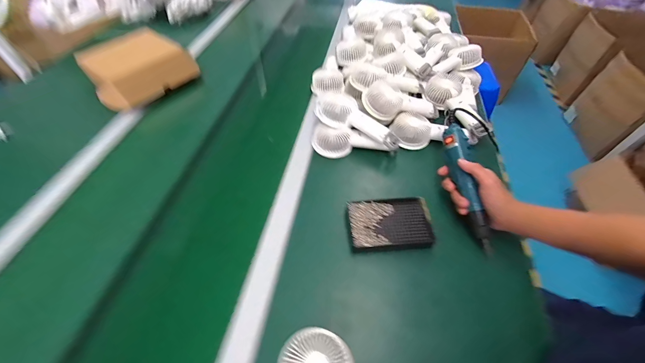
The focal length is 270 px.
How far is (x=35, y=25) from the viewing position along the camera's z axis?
1325 mm

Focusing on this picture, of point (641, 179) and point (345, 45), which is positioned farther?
point (641, 179)

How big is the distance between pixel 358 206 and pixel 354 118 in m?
0.192

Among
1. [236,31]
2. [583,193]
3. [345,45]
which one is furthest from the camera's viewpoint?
[583,193]

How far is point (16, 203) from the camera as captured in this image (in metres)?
0.725

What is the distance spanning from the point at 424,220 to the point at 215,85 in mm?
698

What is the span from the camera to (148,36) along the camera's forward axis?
68.4cm

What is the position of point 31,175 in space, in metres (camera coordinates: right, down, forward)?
(-0.810, -0.016, 0.758)

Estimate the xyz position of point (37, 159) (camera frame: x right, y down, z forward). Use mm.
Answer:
(-809, -62, 774)

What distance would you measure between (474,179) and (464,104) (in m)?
0.252

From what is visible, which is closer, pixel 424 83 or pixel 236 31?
pixel 424 83

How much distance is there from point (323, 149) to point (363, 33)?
455 mm

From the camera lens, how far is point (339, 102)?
57.1 cm

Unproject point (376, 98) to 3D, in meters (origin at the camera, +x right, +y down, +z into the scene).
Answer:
(0.116, -0.178, 0.587)

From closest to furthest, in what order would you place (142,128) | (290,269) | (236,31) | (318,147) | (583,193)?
1. (290,269)
2. (318,147)
3. (142,128)
4. (236,31)
5. (583,193)

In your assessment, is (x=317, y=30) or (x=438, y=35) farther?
(x=317, y=30)

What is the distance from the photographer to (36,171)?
30.24 inches

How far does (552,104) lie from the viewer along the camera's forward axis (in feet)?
5.421

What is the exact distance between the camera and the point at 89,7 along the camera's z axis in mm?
1440

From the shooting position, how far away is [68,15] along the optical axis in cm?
138.5

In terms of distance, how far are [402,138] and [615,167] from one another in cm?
104.6

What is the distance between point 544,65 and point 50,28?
9.468 ft

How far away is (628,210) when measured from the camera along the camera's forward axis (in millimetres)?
1071
